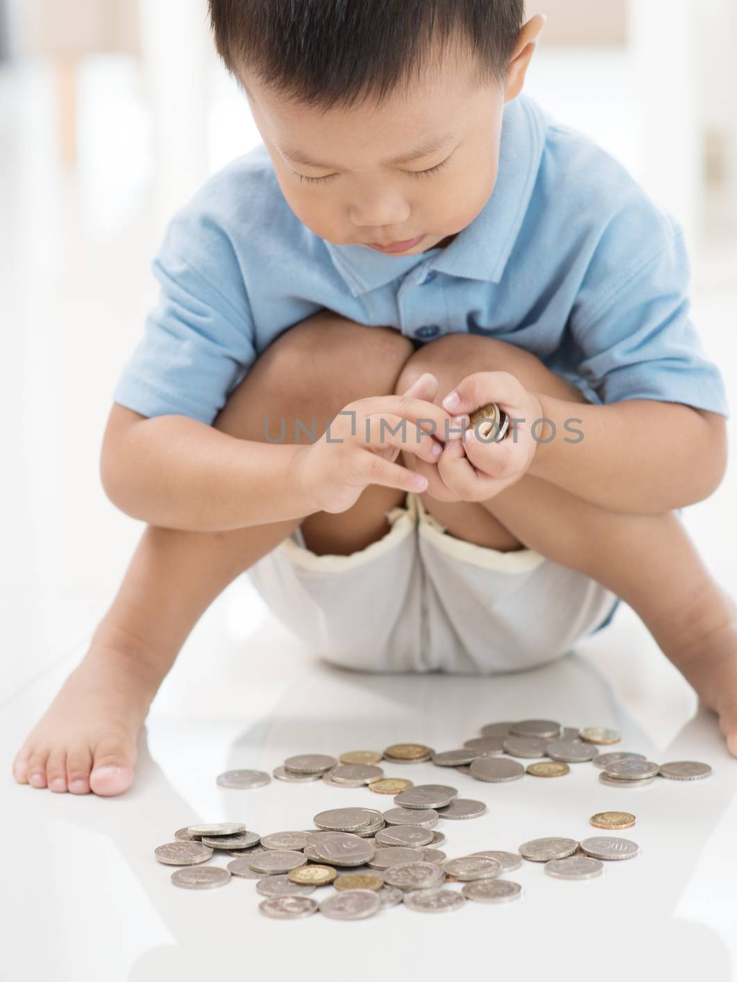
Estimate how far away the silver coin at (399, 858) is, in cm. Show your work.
Endpoints: (370, 863), (433, 850)
Real span ~ 2.8 cm
Apparent span = sqrt((433 - 370)**2 + (863 - 850)**2) = 64 px
Focal length ~ 2820 px
Distance from the camera = focal length * real span / apparent span = 2820 * 2.8 / 64 = 123.4 cm
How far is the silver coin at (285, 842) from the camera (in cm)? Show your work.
Endpoints: (260, 840), (307, 840)
Real span ~ 2.1 cm
Apparent span = 307 - 260 = 47 px
Distance from the camera = focal length * real span / apparent span = 2820 * 2.1 / 47 = 126.0 cm
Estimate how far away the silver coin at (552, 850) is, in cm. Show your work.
Endpoints: (520, 856), (577, 842)
Real span ~ 2.6 cm
Apparent span = sqrt((577 - 520)**2 + (856 - 842)**2) = 59 px
Distance from the camera = focal length * real span / apparent span = 2820 * 2.6 / 59 = 124.3 cm
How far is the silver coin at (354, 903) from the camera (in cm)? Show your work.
Endpoints: (319, 910), (382, 901)
Real span ~ 2.7 cm
Apparent span = sqrt((382 - 319)**2 + (910 - 901)**2) = 64 px
Distance from the camera = focal length * real span / apparent span = 2820 * 2.7 / 64 = 119.0 cm
